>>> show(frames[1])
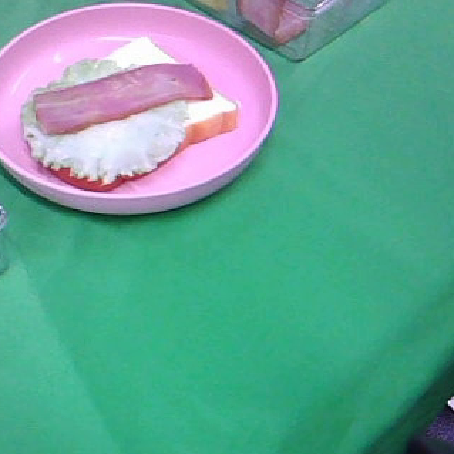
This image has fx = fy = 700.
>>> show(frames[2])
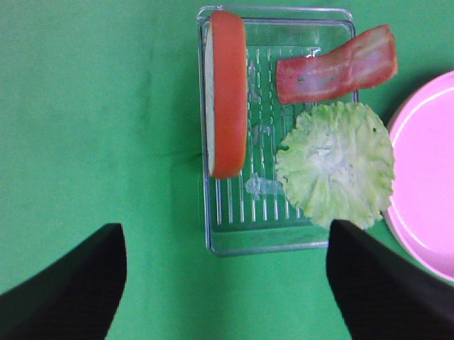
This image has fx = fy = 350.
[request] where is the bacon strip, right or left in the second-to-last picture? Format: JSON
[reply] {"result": "left"}
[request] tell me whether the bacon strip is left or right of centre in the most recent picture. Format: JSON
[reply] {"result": "right"}
